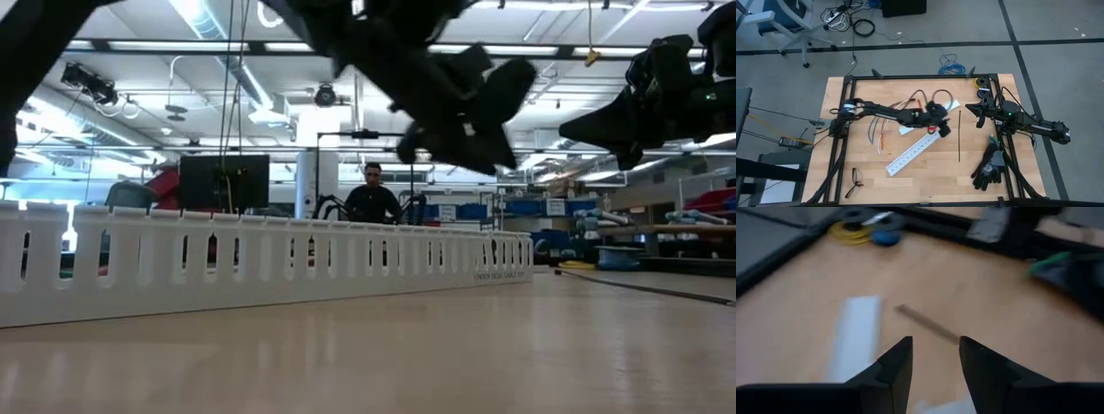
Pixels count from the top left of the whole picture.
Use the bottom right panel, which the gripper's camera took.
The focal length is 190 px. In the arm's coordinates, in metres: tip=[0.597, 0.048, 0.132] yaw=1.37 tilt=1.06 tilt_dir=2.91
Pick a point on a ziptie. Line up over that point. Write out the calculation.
Ziptie: pixel (926, 324)
Going straight down, the gripper lands at: (926, 400)
Gap right in the picture ≈ 0.001 m
Gap up in the picture ≈ 0.095 m
Picture right, in the arm's axes = (cos(yaw), sin(yaw)) = (cos(1.37), sin(1.37)) = (0.199, 0.980)
Picture up, in the arm's axes = (-sin(yaw), cos(yaw)) = (-0.980, 0.199)
Move = gap right × picture right + gap up × picture up = 0.001 × (0.199, 0.980) + 0.095 × (-0.980, 0.199) = (-0.093, 0.020) m
New position = tip + move = (0.597, 0.048) + (-0.093, 0.020) = (0.504, 0.068) m
Distance to move = √((-0.093)² + 0.020²) = 0.095 m
Lined up before the move (within 0.02 m)? 0.095 ≥ 0.02, so no
